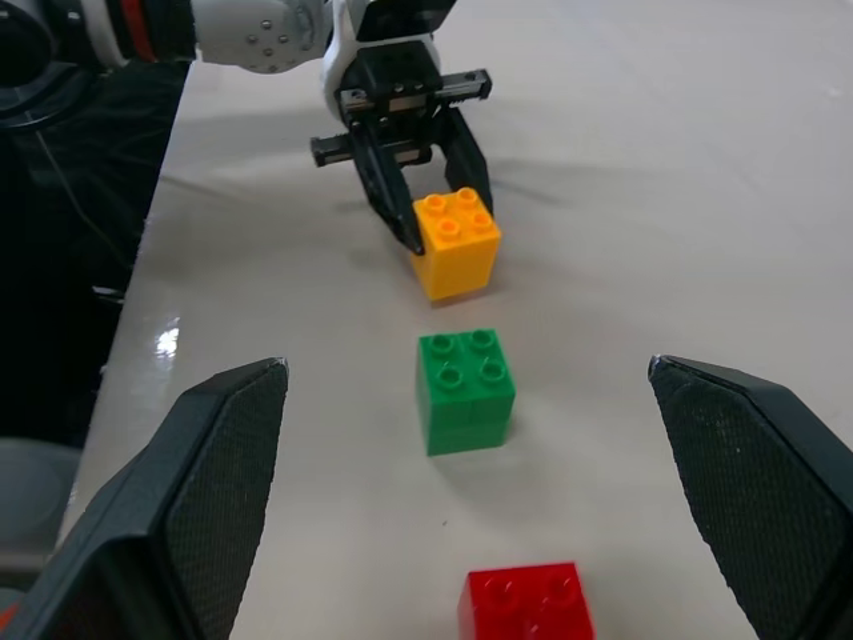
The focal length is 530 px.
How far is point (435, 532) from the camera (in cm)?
19.1
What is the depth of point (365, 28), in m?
0.259
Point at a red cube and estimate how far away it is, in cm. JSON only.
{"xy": [528, 603], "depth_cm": 14.4}
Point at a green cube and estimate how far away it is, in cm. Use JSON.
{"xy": [467, 390], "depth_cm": 19.2}
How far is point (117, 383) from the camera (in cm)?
23.3
